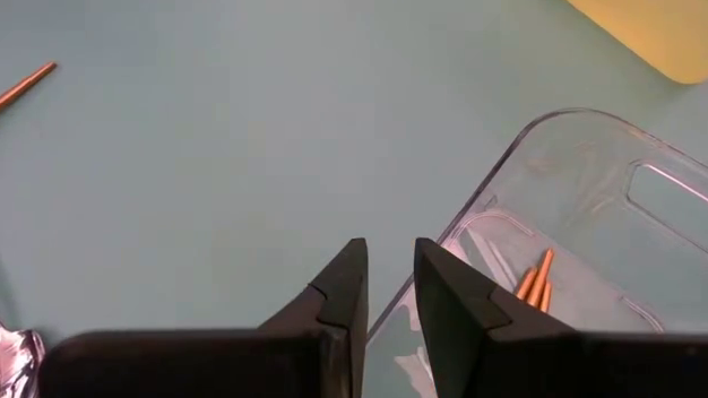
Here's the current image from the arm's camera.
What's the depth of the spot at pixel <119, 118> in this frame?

About 26.7 cm

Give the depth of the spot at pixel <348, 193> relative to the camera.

About 24.9 cm

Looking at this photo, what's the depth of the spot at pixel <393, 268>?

About 23.5 cm

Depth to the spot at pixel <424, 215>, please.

About 24.4 cm

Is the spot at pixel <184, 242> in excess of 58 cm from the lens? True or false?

False

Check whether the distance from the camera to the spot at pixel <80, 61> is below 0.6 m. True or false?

True

